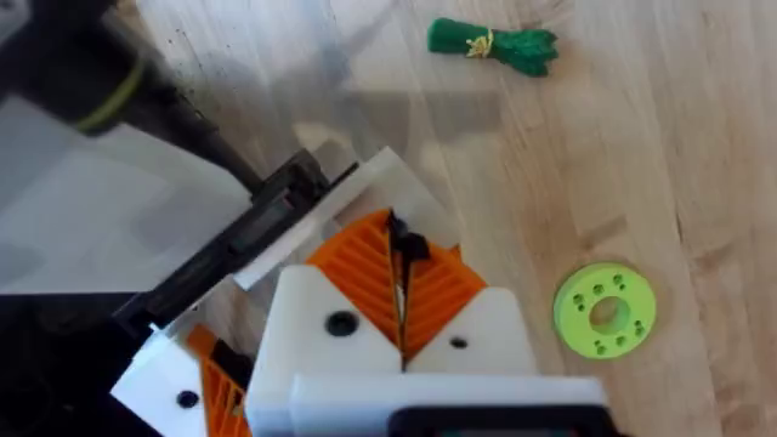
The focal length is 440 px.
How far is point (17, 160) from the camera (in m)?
0.095
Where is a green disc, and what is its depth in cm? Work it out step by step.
Location: (605, 284)
Edge pixels: (554, 310), (656, 310)
Apparent span = 656 - 554 = 102 px
True span ≈ 9.0 cm
Distance from the camera = focal length * true span / apparent span = 440 * 9.0 / 102 = 38.8 cm
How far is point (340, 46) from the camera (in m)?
0.347
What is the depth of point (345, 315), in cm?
14.1
